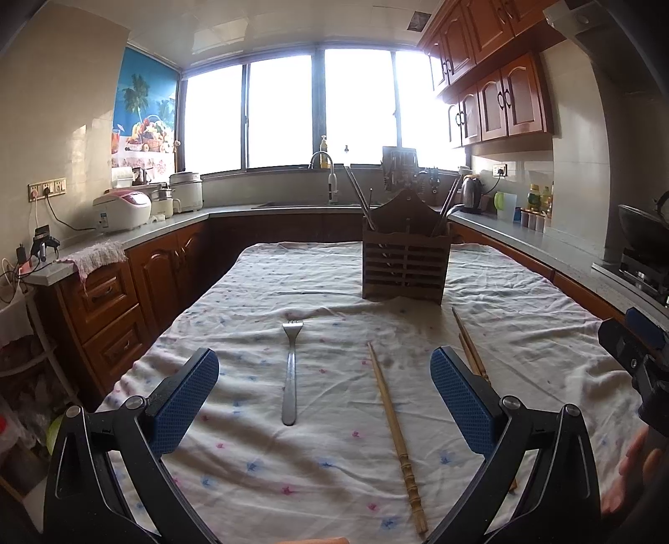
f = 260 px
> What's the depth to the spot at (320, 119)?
187.5 centimetres
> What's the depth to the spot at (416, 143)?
187.9 centimetres
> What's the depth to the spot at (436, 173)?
161.8 centimetres
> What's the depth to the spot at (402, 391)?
23.1 centimetres
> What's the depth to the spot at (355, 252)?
68.8 centimetres
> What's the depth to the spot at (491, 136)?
108.2 centimetres
